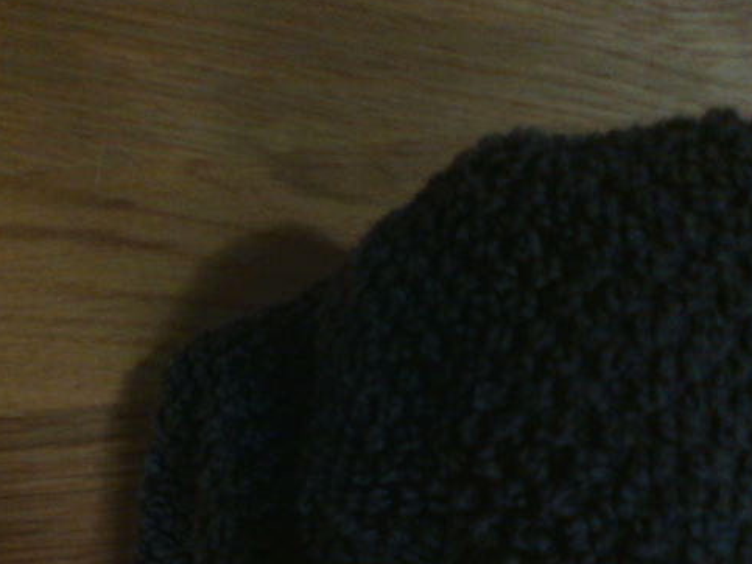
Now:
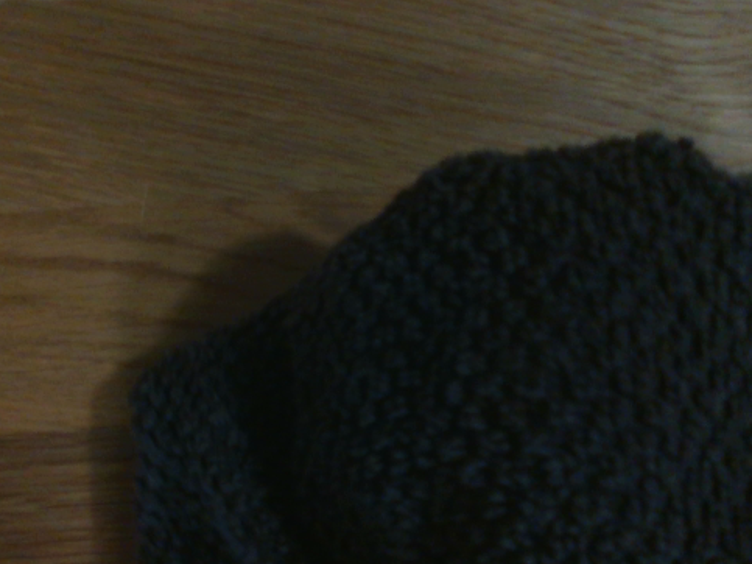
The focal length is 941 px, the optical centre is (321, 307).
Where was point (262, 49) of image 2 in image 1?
out of view
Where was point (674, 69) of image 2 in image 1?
[673, 16]
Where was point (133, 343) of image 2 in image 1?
[88, 319]
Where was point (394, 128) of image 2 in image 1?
[372, 83]
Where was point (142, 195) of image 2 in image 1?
[97, 158]
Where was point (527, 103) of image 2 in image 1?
[514, 54]
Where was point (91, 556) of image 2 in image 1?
[42, 554]
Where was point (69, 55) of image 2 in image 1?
[16, 8]
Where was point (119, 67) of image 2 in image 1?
[71, 21]
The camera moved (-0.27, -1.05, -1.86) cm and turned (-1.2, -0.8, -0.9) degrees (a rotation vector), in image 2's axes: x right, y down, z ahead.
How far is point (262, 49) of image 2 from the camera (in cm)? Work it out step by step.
Same point in image 1: out of view, so can't triangulate
Depth by eye ≈ 22.5 cm
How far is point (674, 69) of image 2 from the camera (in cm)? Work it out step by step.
Same point in image 1: (673, 16)
Lens distortion: small
Without the rotation = (673, 16) rotated by (1.2, 0.8, 0.9) degrees = (695, -2)
Disparity in y = -2 − 69 = -71 px
Pixels from centre = -2 − 307 = -309 px
Depth = (focal length × move down − pixels from centre × move ahead) / disparity = (941 × (-1.05) − (-309) × (-1.86)) / (-71) = (-988.05 − 574.74) / (-71) = -1562.79 / (-71) = 22.0 cm
